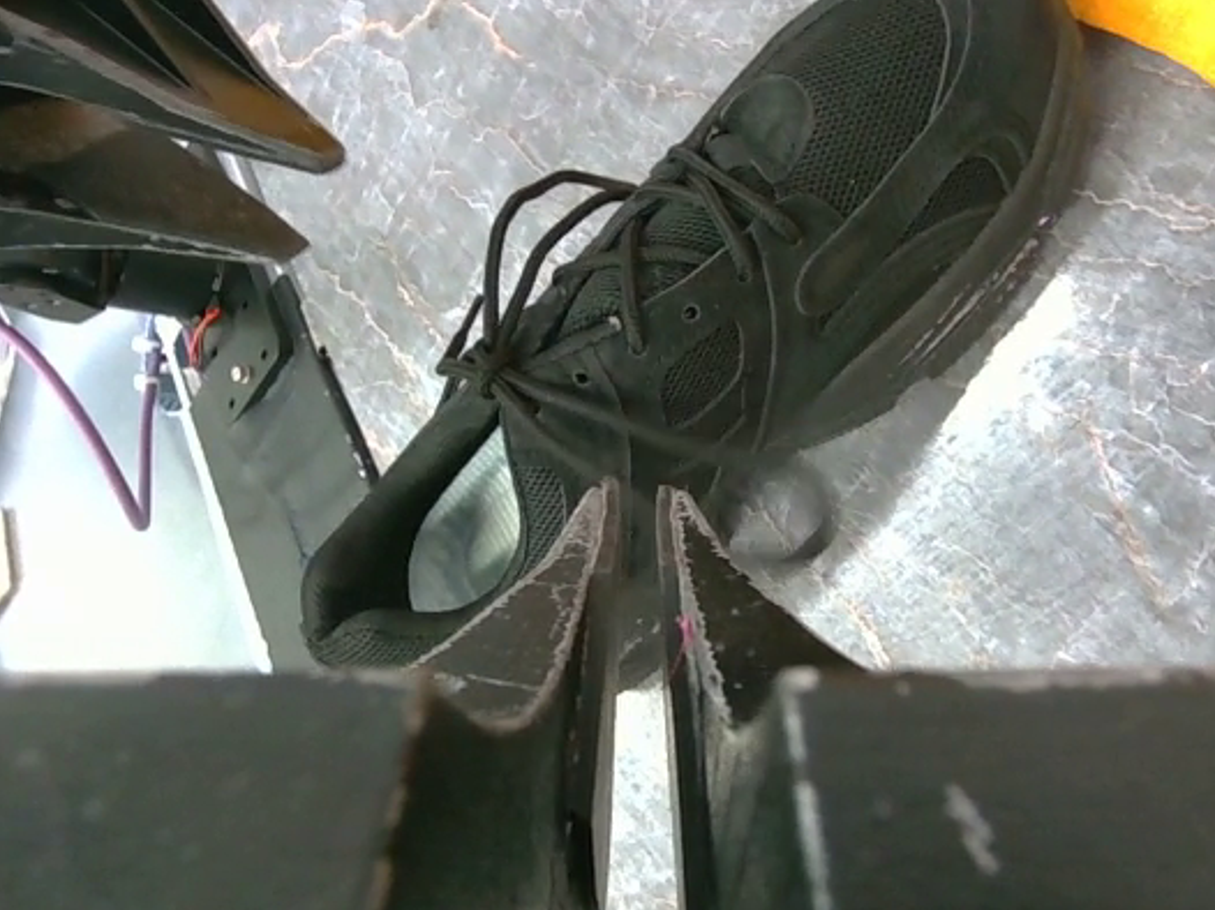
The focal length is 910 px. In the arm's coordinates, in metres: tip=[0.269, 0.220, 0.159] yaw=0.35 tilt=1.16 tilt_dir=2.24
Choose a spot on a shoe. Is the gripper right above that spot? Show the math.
Shoe: pixel (802, 266)
Where the gripper would land: (941, 530)
Offset right in the image ≈ -0.005 m
Offset up in the image ≈ 0.062 m
Image right, in the arm's axes = (cos(yaw), sin(yaw)) = (cos(0.35), sin(0.35)) = (0.939, 0.343)
Image up, in the arm's axes = (-sin(yaw), cos(yaw)) = (-0.343, 0.939)
Move = offset right × image right + offset up × image up = -0.005 × (0.939, 0.343) + 0.062 × (-0.343, 0.939) = (-0.026, 0.057) m
New position = tip + move = (0.269, 0.220) + (-0.026, 0.057) = (0.243, 0.277) m
Distance to move = √((-0.026)² + 0.057²) = 0.063 m
Lined up (within 0.02 m)? 0.063 ≥ 0.02, so no
